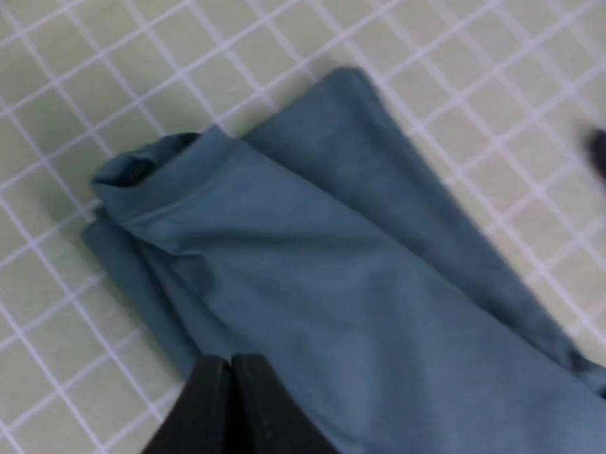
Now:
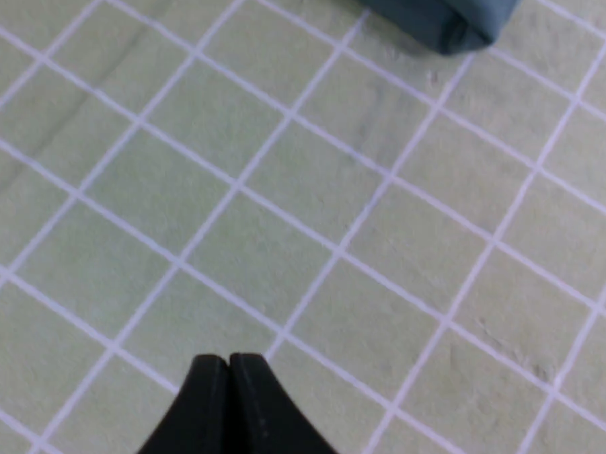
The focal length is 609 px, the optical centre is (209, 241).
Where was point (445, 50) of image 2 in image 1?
out of view
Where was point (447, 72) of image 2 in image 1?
out of view
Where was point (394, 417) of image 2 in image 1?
out of view
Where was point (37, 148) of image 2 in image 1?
out of view
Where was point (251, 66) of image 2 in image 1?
out of view
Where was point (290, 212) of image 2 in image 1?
out of view
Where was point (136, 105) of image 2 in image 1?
out of view
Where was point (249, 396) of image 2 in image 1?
on the gripper
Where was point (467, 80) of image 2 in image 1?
out of view
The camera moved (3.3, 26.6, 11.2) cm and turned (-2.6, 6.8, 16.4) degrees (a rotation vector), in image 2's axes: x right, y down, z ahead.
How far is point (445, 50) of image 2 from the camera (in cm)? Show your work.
Match in image 1: out of view, so can't triangulate
Depth ≈ 26.5 cm
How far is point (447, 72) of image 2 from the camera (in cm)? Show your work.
Match in image 1: out of view, so can't triangulate
Depth ≈ 27.1 cm
